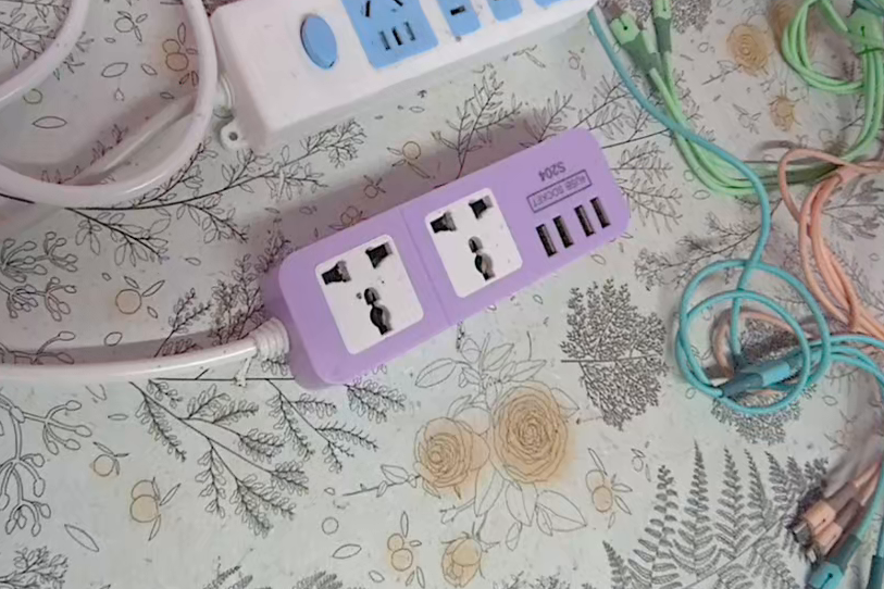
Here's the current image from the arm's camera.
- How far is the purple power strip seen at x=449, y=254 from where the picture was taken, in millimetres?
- About 288 millimetres
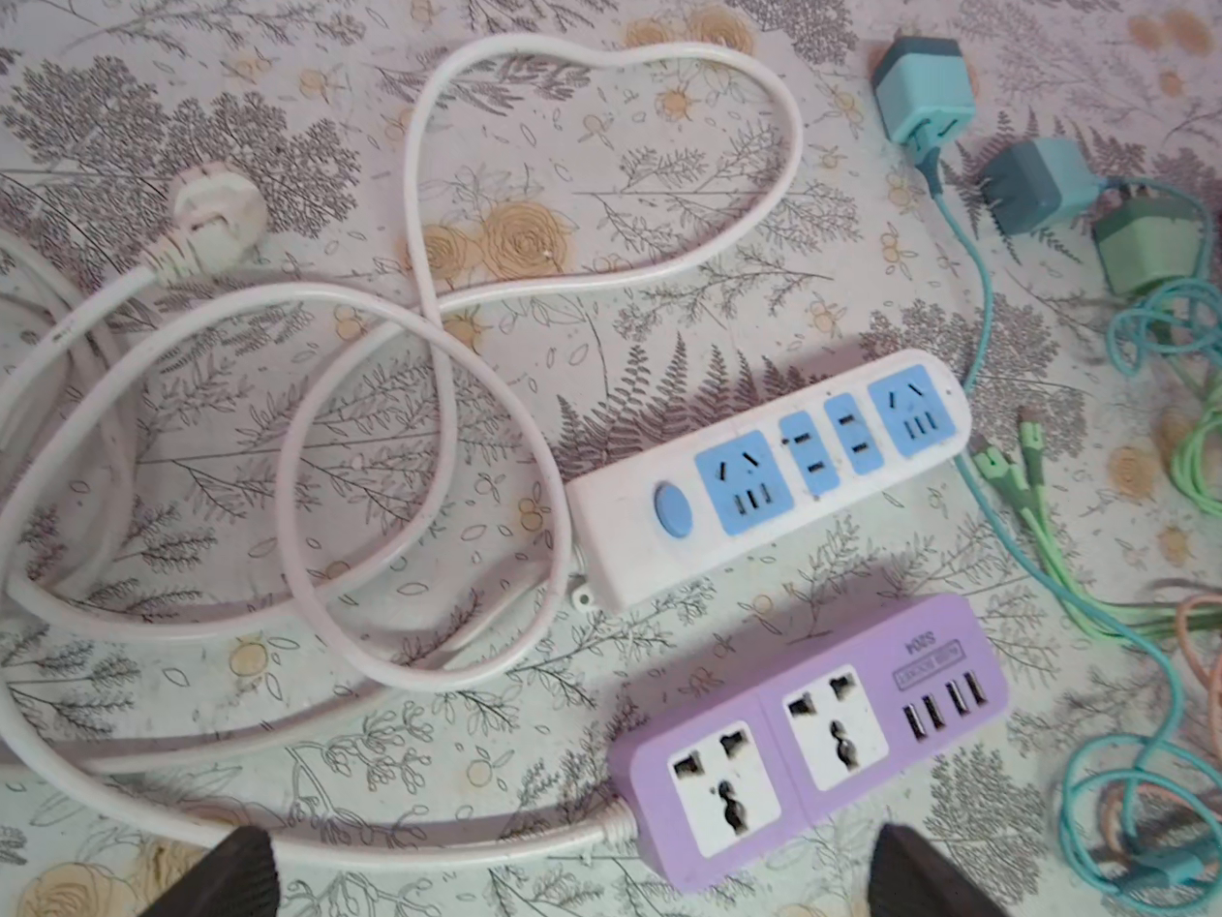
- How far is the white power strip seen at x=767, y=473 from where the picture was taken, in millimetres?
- About 268 millimetres
